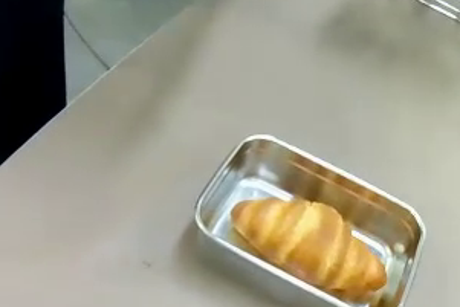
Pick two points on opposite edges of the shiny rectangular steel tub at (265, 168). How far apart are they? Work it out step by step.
True size ≈ 12.6 cm
Opposite edges: (277, 298), (343, 171)
Size in pixels = √((343 − 277)² + (298 − 171)²) = 143 px
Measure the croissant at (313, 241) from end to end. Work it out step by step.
True size ≈ 14.3 cm
Opposite edges: (241, 203), (385, 280)
Size in pixels = √((385 − 241)² + (280 − 203)²) = 163 px
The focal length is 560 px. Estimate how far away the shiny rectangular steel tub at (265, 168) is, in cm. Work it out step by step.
Depth = focal length × true size ÷ size in pixels = 560 × 12.6 ÷ 143 = 49.3 cm
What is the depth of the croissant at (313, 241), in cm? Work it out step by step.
Depth = focal length × true size ÷ size in pixels = 560 × 14.3 ÷ 163 = 49.1 cm
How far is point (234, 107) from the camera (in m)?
0.593
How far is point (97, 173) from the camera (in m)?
0.504
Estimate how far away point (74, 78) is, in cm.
186.9
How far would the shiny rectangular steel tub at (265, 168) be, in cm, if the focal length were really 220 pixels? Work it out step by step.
Depth = focal length × true size ÷ size in pixels = 220 × 12.6 ÷ 143 = 19.4 cm
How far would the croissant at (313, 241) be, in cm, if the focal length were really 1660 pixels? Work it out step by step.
Depth = focal length × true size ÷ size in pixels = 1660 × 14.3 ÷ 163 = 145.6 cm
